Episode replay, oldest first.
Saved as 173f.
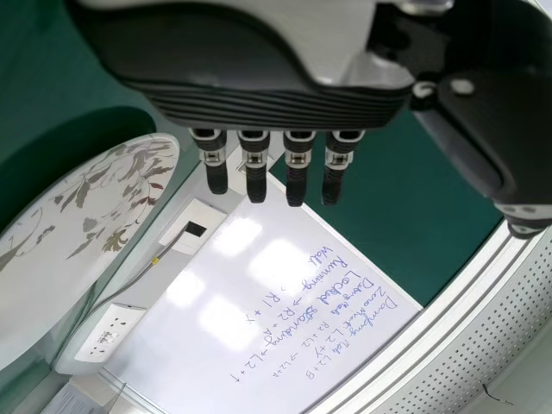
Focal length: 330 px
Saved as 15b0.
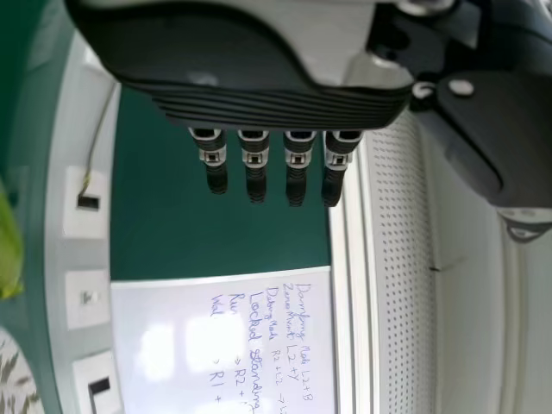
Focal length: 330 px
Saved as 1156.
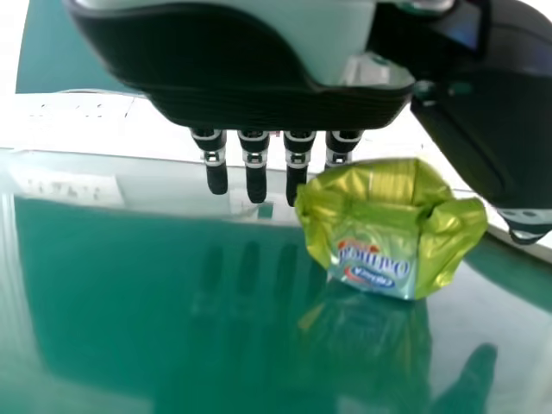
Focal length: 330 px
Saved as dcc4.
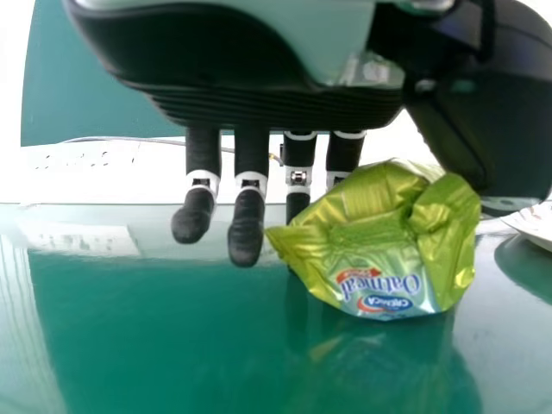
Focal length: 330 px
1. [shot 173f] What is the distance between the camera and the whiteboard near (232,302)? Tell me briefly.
652 mm.
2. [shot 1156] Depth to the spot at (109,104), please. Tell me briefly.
About 412 mm.
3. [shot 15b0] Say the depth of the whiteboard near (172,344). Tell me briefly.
Approximately 523 mm.
